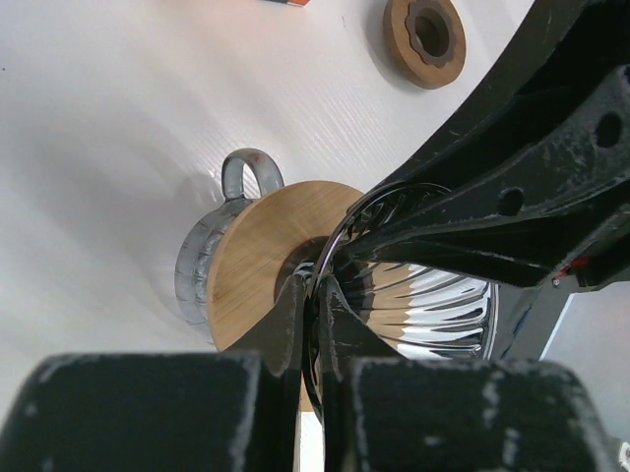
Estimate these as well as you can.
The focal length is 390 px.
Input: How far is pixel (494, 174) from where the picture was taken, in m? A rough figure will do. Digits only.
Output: 0.12
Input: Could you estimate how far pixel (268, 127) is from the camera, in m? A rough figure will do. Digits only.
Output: 0.30
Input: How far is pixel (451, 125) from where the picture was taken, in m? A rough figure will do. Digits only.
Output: 0.13
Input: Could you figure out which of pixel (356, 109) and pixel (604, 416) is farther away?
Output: pixel (604, 416)
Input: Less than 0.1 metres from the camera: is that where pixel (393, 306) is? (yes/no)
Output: no
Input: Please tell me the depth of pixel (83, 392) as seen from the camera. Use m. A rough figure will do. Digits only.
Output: 0.03
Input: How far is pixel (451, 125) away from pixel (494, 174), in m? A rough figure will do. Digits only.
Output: 0.03
